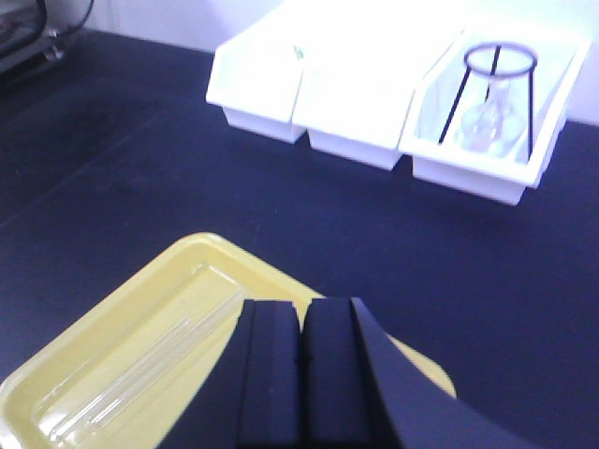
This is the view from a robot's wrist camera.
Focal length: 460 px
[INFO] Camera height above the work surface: 399 millimeters
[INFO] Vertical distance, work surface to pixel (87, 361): 16 millimeters
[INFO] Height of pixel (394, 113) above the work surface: 87 millimeters
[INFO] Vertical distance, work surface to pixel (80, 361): 21 millimeters
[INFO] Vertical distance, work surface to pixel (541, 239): 0 millimeters
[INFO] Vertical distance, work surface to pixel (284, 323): 312 millimeters
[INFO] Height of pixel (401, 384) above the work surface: 322 millimeters
